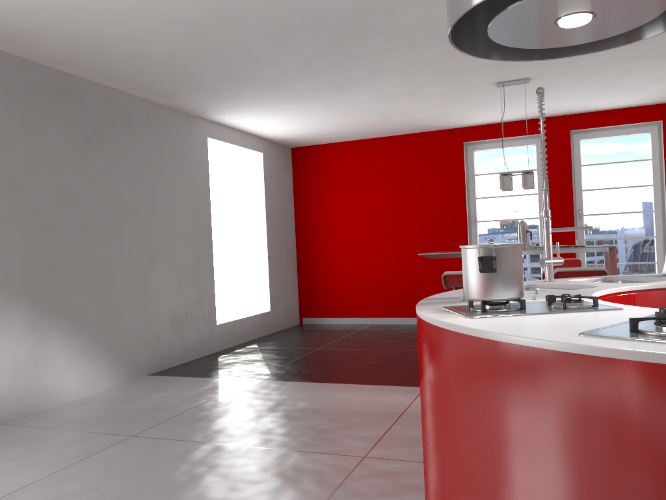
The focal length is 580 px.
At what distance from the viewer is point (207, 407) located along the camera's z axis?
412cm

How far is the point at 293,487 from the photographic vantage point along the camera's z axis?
2.66 m

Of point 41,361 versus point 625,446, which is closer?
point 625,446

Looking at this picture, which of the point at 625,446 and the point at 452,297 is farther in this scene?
the point at 452,297

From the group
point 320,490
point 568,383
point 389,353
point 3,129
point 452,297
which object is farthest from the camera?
point 389,353

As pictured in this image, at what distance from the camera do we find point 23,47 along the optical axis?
4.03 m

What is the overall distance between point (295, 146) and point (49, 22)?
16.1ft

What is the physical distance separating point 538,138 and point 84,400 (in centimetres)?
598

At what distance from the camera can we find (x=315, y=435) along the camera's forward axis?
134 inches

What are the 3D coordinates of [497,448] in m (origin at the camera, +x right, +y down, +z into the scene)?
(0.39, 0.47, 1.36)

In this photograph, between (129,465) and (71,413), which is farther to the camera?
(71,413)

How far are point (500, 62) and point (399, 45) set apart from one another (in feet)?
3.52

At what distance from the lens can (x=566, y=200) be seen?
7.16 m

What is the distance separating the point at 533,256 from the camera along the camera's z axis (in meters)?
7.43

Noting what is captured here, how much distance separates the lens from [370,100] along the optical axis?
597 centimetres

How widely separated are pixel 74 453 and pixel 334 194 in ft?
18.2

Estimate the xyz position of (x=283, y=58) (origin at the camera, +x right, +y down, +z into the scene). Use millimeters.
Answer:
(-392, -1503, 4543)

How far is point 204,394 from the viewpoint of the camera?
4523mm

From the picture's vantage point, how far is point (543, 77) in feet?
17.8

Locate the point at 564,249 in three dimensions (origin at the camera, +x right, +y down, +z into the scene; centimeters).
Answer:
(202, 0, 504)

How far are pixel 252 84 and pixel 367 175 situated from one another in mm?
3172

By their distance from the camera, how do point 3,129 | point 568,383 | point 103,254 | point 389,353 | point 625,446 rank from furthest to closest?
point 389,353 > point 103,254 > point 3,129 > point 568,383 > point 625,446

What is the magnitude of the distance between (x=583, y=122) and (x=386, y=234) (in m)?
2.85
